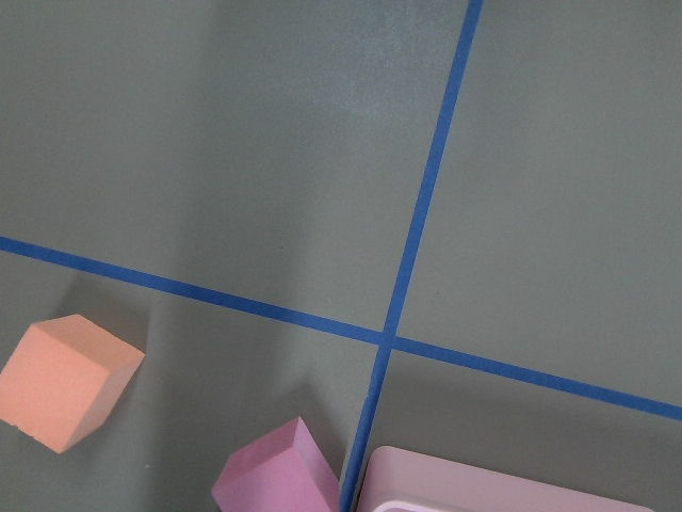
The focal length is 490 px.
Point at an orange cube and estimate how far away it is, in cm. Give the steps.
Location: (66, 379)
Edges: (14, 351), (111, 409)
Apparent size = √((111 − 14)² + (409 − 351)²) = 113 px
Real size ≈ 7.8 cm
Depth = focal length × real size / apparent size = 490 × 7.8 / 113 = 33.8 cm
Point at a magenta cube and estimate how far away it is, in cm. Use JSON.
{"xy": [278, 469], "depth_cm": 31.1}
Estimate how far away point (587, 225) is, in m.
0.368
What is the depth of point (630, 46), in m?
0.366
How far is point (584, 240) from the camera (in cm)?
36.9
